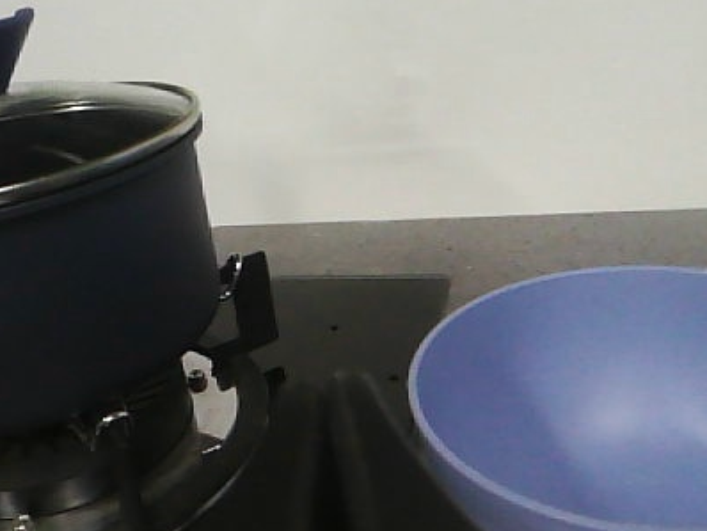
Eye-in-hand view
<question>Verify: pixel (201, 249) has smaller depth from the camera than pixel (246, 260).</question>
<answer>Yes</answer>
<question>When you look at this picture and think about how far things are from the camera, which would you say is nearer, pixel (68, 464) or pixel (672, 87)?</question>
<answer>Pixel (68, 464)</answer>
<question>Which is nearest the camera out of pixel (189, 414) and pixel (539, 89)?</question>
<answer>Pixel (189, 414)</answer>
